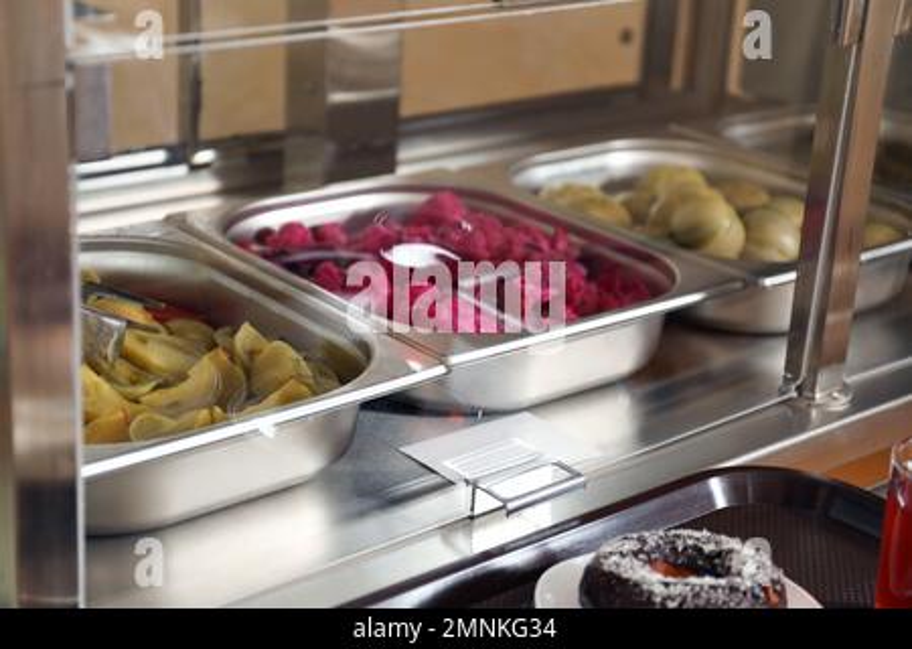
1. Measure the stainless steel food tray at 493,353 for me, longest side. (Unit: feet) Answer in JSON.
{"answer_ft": 1.0}
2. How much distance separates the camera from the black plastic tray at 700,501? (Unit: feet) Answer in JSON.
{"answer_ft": 4.8}
